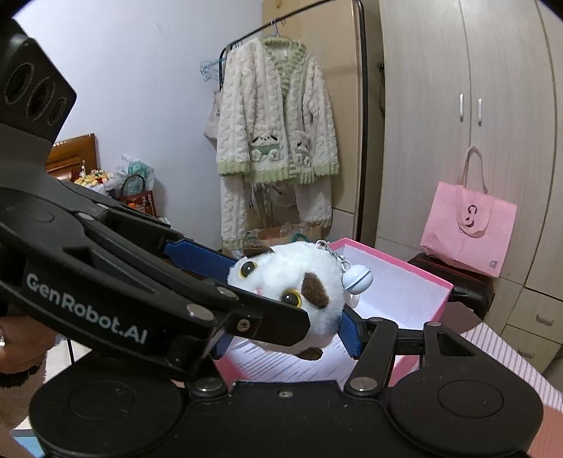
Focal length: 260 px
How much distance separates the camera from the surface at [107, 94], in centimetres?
About 97.6 cm

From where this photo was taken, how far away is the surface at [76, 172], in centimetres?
About 97.8 cm

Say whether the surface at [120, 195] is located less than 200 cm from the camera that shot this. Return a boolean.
True

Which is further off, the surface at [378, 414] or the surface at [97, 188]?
The surface at [97, 188]

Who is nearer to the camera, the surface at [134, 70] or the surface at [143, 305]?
The surface at [143, 305]

